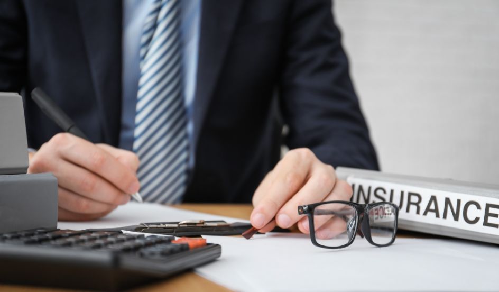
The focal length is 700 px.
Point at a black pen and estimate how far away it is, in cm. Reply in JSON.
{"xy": [62, 119], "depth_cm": 74.6}
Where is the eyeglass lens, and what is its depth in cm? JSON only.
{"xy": [334, 224], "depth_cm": 64.6}
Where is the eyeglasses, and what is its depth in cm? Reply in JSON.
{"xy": [351, 223], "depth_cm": 64.3}
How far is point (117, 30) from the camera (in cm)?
92.1
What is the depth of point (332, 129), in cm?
93.2
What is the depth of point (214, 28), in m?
0.97
